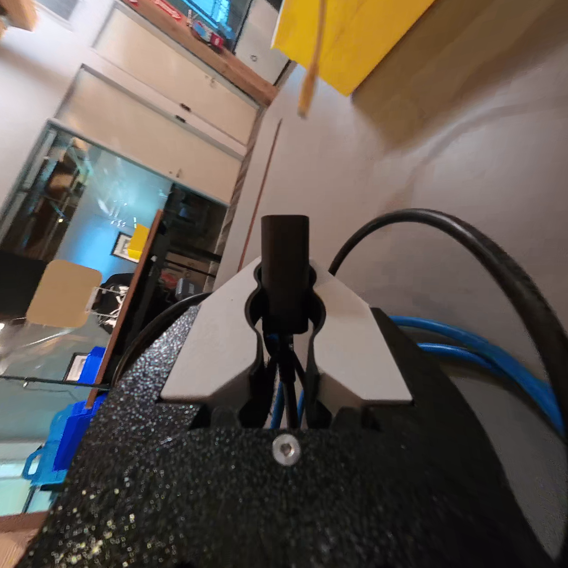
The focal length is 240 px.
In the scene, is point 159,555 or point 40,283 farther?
point 40,283

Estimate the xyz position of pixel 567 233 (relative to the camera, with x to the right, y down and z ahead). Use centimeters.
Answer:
(11.8, -2.1, 9.9)

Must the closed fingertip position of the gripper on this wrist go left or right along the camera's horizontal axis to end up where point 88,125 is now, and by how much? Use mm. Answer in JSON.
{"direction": "left", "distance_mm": 2644}

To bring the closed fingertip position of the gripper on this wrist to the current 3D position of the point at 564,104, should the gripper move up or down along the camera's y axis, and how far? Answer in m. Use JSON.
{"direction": "up", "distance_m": 0.070}

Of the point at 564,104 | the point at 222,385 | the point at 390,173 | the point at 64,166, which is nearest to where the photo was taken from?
the point at 222,385

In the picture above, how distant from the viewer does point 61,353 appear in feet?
9.668

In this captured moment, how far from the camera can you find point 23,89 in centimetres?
287.5

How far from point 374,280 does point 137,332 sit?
1615 millimetres

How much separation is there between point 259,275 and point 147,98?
4.871 metres

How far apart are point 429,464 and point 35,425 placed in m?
4.293

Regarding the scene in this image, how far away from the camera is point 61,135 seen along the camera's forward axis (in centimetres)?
309.5

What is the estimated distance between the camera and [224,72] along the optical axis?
2.942m

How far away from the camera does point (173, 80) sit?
3.836m

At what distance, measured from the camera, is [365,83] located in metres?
0.272

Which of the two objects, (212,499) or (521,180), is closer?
(212,499)

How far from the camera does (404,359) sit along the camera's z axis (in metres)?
0.074

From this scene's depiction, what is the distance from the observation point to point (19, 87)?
286.2 cm

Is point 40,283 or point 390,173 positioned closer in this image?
point 390,173

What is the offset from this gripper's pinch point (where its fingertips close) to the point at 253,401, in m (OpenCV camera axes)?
(-0.010, 0.054, -0.074)

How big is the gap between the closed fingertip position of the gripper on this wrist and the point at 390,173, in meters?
0.123

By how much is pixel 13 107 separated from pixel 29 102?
179 mm

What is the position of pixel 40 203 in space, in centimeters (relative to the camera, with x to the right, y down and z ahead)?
(-301.6, -99.4, 295.0)

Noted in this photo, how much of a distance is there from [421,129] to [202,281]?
13.058ft

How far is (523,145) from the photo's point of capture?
0.122 metres

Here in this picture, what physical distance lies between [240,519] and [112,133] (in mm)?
4639

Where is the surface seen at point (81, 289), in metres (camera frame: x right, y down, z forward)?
(-1.121, 0.030, 1.318)

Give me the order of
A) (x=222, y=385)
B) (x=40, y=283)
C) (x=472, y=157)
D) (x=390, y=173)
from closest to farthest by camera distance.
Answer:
(x=222, y=385)
(x=472, y=157)
(x=390, y=173)
(x=40, y=283)
